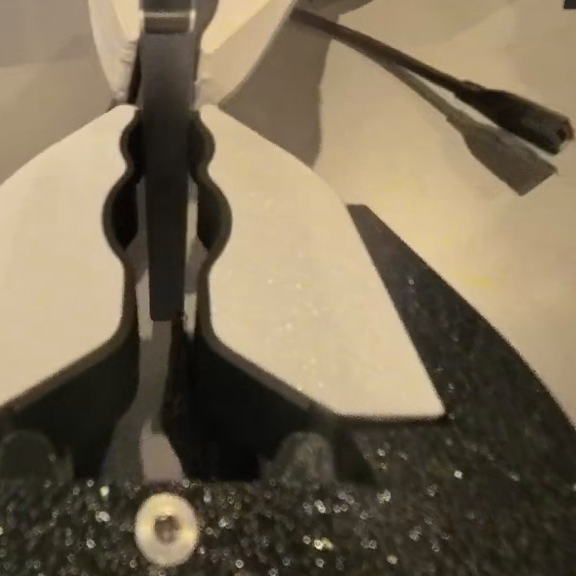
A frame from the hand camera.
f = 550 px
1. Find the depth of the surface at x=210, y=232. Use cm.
around 10.2 centimetres
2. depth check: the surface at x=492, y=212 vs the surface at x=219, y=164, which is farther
the surface at x=492, y=212
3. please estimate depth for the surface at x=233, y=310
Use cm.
around 7.9 centimetres
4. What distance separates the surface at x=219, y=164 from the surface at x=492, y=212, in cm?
around 14.7 centimetres
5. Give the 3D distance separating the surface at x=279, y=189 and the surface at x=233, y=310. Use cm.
around 3.0 centimetres
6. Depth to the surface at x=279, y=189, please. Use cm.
around 10.0 centimetres
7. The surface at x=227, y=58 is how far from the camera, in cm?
around 14.5 centimetres
